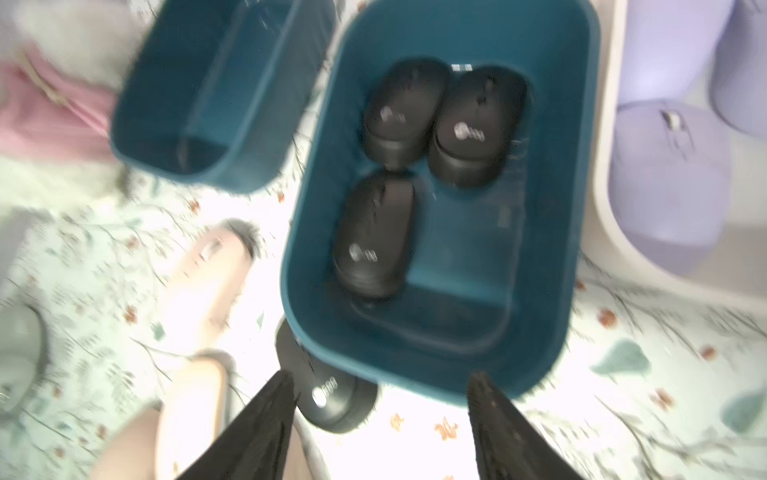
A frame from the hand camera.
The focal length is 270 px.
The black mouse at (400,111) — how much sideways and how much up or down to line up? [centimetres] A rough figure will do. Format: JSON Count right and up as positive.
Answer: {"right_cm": 2, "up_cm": 7}
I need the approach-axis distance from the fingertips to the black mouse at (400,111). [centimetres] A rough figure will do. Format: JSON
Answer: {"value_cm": 18}
